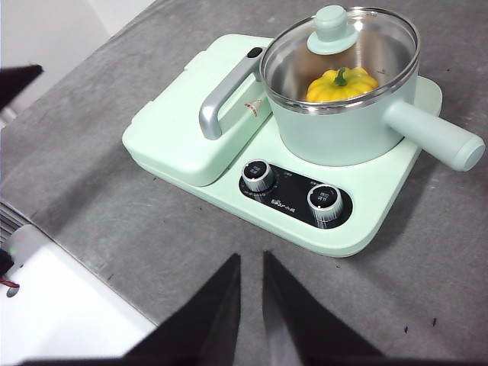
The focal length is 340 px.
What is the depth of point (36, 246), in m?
0.52
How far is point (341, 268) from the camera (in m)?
0.36
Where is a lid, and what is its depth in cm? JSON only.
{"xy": [371, 38], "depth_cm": 36.6}
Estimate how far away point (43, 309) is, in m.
0.45
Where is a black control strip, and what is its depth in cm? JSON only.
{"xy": [285, 196], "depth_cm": 37.0}
